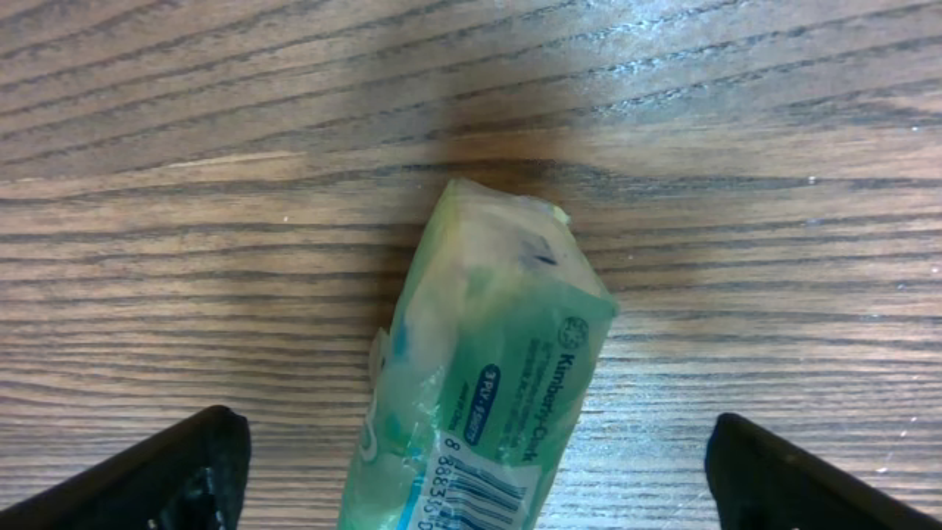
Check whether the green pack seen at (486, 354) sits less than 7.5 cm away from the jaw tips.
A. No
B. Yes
B. Yes
